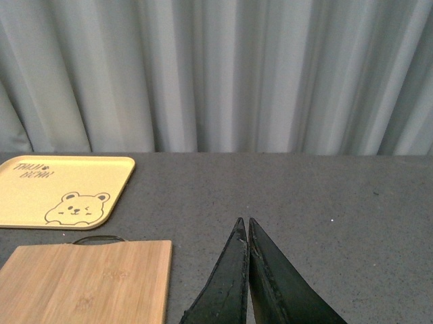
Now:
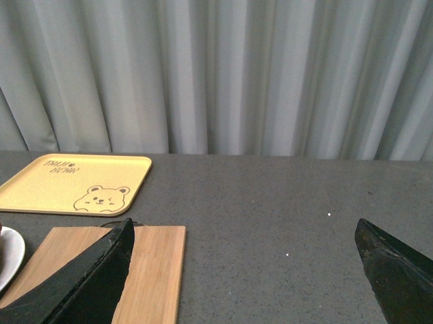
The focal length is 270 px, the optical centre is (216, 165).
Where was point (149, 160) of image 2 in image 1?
[133, 160]
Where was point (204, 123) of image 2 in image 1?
[192, 118]
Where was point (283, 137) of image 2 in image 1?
[279, 132]
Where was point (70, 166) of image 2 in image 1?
[43, 169]
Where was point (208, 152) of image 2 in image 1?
[198, 150]
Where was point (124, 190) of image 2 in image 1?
[103, 197]
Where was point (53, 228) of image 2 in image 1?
[18, 247]
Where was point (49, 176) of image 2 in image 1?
[18, 182]
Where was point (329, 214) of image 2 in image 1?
[332, 220]
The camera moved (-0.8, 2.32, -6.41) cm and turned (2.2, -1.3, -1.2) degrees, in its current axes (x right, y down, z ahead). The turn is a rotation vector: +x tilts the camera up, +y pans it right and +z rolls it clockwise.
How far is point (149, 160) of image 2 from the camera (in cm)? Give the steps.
In image 1: (133, 160)
Lens distortion: small
Corrected for the turn = (133, 160) rotated by (-2.2, 1.3, 1.2) degrees = (140, 169)
Shift in x = 140 − 149 = -9 px, too small to triangulate
Depth by eye ≈ 71.1 cm
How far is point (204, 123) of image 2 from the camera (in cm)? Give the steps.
In image 1: (192, 118)
Lens distortion: small
Corrected for the turn = (192, 118) rotated by (-2.2, 1.3, 1.2) degrees = (199, 128)
Shift in x = 199 − 204 = -5 px, too small to triangulate
Depth by eye ≈ 73.0 cm
